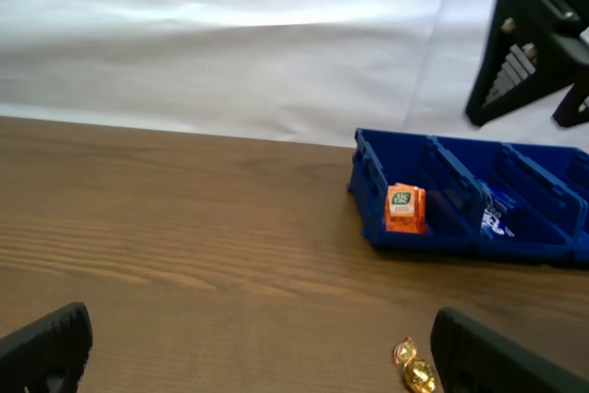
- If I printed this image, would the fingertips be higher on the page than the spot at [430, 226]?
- No.
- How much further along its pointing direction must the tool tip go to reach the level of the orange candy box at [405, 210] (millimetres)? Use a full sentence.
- The approach depth from the fingertips to the orange candy box at [405, 210] is about 270 mm.
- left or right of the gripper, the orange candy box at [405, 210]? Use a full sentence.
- With respect to the fingers, the orange candy box at [405, 210] is located on the right.
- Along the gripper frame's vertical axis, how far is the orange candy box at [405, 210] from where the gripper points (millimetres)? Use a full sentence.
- The gripper's vertical error to the orange candy box at [405, 210], expressed in its own frame, is 106 mm down.
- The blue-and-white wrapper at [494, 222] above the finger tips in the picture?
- Yes.
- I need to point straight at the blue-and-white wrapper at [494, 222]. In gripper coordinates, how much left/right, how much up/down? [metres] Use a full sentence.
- Aligning the claw with the blue-and-white wrapper at [494, 222] in the end effector's frame takes 0.256 m to the right and 0.130 m down.
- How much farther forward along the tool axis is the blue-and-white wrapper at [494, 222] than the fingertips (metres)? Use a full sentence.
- The approach-axis offset between the TCP and the blue-and-white wrapper at [494, 222] is 0.292 m.
